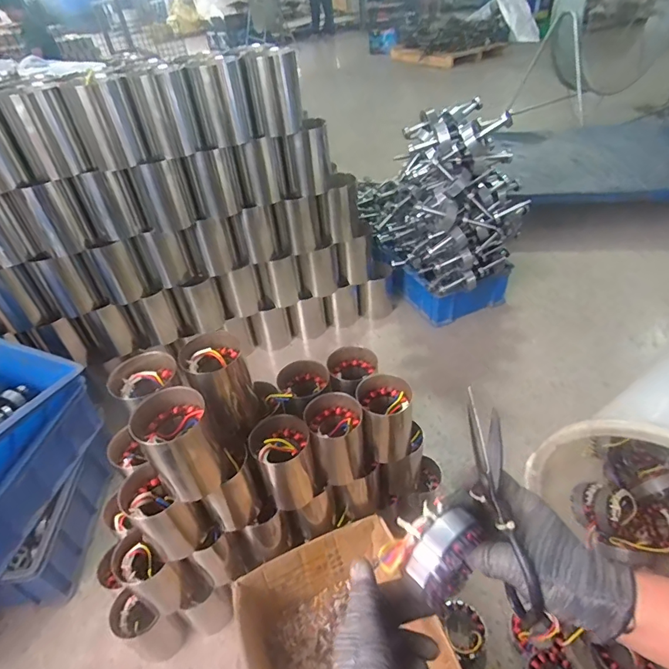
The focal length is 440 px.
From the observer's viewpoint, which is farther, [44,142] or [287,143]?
[287,143]

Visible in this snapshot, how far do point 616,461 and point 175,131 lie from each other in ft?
3.932

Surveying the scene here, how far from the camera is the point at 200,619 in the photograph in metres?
0.804

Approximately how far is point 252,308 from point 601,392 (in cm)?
104.4

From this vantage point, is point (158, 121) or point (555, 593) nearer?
point (555, 593)

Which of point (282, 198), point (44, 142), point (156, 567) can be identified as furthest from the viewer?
point (282, 198)

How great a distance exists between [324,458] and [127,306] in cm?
76.9

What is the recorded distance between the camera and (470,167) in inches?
43.80

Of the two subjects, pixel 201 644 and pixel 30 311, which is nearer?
pixel 201 644

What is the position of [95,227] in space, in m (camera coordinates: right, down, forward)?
(-0.569, -0.256, 1.051)

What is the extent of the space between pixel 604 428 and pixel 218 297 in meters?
0.997

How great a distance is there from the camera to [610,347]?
1.367 metres

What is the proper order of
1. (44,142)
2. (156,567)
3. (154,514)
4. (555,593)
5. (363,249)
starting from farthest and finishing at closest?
(363,249) → (44,142) → (156,567) → (154,514) → (555,593)

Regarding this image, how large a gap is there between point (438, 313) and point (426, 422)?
449mm

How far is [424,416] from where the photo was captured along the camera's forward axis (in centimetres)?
116.7

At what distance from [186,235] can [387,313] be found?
70.8cm

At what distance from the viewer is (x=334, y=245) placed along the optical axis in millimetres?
1333

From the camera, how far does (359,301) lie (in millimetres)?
1509

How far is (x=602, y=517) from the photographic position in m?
0.825

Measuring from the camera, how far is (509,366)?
4.155 ft

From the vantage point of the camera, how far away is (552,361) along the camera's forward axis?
128.1cm

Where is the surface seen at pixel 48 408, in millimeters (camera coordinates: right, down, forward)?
(-581, 150, 894)

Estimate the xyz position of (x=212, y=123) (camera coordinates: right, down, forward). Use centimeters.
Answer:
(-28.0, -48.4, 101.1)
